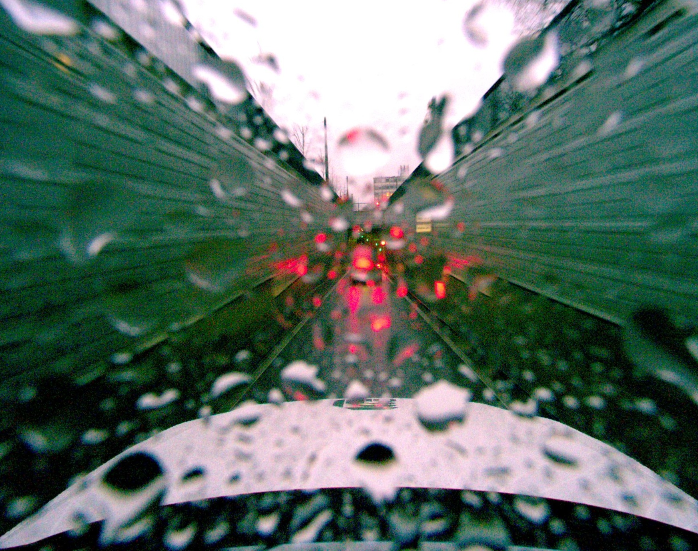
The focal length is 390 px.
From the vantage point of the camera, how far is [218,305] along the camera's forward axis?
5.68 m

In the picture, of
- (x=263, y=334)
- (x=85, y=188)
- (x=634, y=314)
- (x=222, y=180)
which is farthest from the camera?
(x=263, y=334)

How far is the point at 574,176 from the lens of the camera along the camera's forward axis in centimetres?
479

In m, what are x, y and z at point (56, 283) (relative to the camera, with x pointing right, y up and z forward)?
(-2.01, -0.05, 2.74)

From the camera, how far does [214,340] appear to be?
5.48 metres

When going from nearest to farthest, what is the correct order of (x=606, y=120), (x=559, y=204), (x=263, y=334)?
(x=606, y=120), (x=559, y=204), (x=263, y=334)

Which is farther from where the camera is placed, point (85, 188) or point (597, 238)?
point (597, 238)

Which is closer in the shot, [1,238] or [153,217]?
[1,238]

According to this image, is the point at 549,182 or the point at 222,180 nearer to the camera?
the point at 549,182

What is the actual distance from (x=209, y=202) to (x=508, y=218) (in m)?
5.16

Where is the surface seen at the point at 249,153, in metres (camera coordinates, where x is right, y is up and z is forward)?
(-1.92, 2.35, 7.42)

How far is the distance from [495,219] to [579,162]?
10.2 ft

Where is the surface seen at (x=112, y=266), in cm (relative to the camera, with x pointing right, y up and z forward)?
(-199, 8, 332)

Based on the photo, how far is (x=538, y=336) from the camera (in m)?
6.17

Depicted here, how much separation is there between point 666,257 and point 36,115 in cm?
506

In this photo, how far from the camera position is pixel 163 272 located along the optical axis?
13.8 feet

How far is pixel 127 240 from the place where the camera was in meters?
3.53

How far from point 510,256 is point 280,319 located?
16.5 feet

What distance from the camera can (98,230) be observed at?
10.3 ft

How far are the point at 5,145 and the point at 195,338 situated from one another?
3.09 metres

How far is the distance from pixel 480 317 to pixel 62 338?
745 centimetres

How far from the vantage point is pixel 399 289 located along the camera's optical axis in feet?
49.9

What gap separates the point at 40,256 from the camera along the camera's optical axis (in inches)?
103
